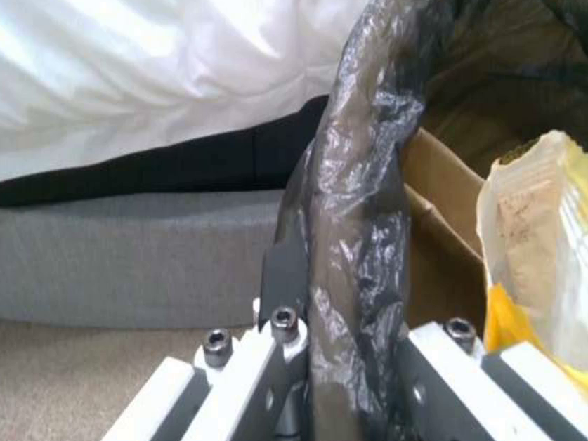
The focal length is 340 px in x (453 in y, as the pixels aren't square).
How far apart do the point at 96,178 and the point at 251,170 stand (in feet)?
0.708

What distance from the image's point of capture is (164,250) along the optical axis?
506 millimetres

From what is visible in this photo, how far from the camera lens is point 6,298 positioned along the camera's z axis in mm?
536

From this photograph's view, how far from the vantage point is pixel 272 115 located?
1.329ft

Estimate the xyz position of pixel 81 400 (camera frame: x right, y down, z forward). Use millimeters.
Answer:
(-322, 204, 502)

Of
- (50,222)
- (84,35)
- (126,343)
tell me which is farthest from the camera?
(126,343)

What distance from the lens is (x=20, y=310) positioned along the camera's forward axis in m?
0.548

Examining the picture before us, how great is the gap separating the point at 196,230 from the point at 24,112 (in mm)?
227

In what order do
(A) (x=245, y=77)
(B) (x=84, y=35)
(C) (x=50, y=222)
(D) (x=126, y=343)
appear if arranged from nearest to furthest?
(B) (x=84, y=35)
(A) (x=245, y=77)
(C) (x=50, y=222)
(D) (x=126, y=343)

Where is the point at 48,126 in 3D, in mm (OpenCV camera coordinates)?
(-262, -76, 355)

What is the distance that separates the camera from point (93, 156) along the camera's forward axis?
0.401 meters

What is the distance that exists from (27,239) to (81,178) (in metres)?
0.117

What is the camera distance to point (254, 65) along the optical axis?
0.351 m

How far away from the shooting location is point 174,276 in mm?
530

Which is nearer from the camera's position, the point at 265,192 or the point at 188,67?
the point at 188,67

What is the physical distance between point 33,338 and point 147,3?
1.623ft

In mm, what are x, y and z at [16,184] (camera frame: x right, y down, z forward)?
(-374, -37, 446)

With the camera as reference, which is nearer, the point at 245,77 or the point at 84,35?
the point at 84,35

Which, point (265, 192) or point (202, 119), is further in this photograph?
point (265, 192)

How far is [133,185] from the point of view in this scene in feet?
1.596

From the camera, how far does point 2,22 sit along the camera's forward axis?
0.280m

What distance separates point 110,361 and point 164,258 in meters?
0.166

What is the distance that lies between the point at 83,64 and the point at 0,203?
27.3 cm
